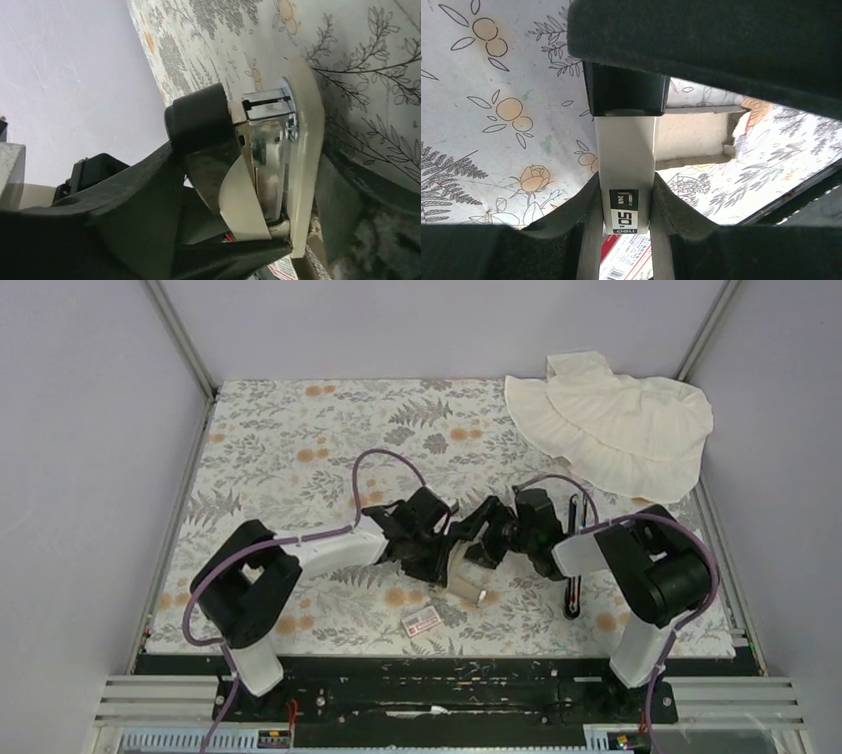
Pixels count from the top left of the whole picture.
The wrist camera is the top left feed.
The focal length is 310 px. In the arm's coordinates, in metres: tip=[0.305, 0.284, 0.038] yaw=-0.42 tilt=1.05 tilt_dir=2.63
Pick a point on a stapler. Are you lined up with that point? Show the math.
Stapler: at (300, 143)
Where the gripper would land, going straight down: (304, 120)
Error right in the picture: about 0.025 m
Error up in the picture: about 0.023 m, ignoring height (the point only appears below the landing spot because of the viewpoint)
Picture right, in the arm's axes = (cos(yaw), sin(yaw)) = (cos(-0.42), sin(-0.42)) = (0.913, -0.408)
Picture up, in the arm's axes = (-sin(yaw), cos(yaw)) = (0.408, 0.913)
Move = error right * picture right + error up * picture up = 0.025 * (0.913, -0.408) + 0.023 * (0.408, 0.913) = (0.032, 0.011) m
Goal = tip + move = (0.305, 0.284) + (0.032, 0.011) = (0.337, 0.295) m
Distance to move = sqrt(0.032^2 + 0.011^2) = 0.034 m
Lined up (within 0.02 m)? 0.034 >= 0.02, so no
